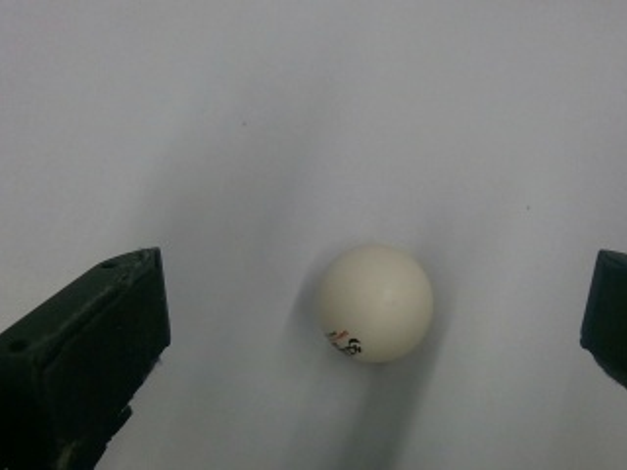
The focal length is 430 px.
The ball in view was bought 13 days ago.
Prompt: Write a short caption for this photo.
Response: A pale ball rests between two dark gripper fingers.

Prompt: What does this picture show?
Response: A small off-white ball with a bit of black and red printing sits on a plain pale surface, with dark gripper fingers at the left and right edges.

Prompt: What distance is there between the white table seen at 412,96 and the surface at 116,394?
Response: Approximately 0.164m.

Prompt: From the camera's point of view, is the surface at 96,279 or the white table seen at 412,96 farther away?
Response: That would be the white table seen at 412,96.

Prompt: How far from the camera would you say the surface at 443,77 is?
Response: I'd say 0.187m.

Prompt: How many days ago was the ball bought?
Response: 13 days ago

